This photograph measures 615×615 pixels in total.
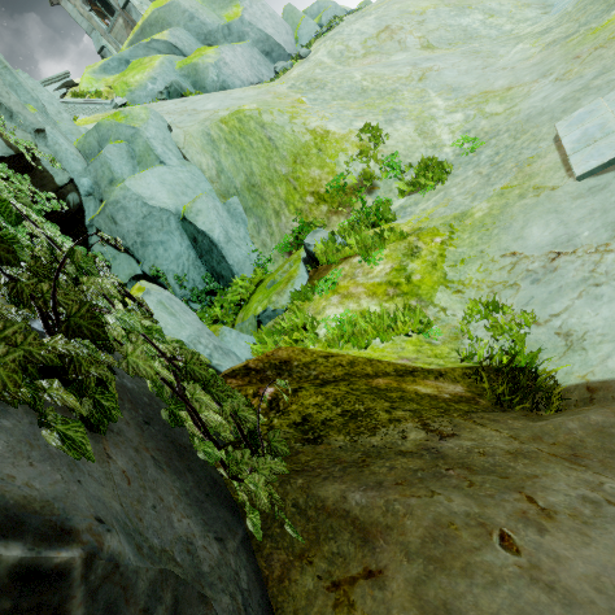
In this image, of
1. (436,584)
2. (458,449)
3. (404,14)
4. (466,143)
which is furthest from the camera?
(404,14)

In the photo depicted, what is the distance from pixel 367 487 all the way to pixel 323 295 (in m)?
5.79

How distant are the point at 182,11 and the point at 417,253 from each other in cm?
2430

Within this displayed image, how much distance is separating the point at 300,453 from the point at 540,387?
2.63m

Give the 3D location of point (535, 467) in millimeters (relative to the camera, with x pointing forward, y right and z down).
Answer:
(2432, 1344, 949)

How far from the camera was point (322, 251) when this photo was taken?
861 cm

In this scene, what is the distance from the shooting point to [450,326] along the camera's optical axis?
612cm

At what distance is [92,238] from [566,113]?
12729 millimetres

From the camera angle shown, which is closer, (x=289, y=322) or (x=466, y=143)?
(x=289, y=322)

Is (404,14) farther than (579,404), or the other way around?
(404,14)

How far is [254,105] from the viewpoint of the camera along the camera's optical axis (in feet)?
42.9

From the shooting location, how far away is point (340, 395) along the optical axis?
3.15 m

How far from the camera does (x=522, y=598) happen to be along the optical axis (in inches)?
64.0

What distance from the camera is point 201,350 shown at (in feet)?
18.8

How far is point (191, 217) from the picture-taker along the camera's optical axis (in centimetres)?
1177

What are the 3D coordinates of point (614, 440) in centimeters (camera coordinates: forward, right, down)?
(290, 216, 94)

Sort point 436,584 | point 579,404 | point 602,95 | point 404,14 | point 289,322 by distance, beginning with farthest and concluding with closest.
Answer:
point 404,14, point 602,95, point 289,322, point 579,404, point 436,584

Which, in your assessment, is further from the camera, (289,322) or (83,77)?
(83,77)

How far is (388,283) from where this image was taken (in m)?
7.09

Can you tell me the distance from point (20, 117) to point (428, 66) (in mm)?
12484

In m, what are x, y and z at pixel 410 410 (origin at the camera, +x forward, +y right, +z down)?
(3.08, 0.77, 0.77)

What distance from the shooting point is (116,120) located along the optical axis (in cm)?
1260

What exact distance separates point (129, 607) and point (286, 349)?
11.6 ft
